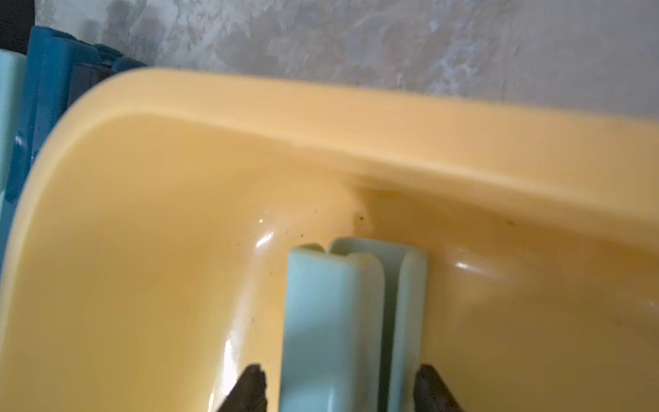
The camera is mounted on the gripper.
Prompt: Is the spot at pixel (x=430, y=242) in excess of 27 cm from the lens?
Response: no

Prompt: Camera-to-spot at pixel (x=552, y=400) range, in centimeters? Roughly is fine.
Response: Around 9 cm.

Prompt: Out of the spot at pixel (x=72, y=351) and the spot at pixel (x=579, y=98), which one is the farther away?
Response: The spot at pixel (x=72, y=351) is the farther one.

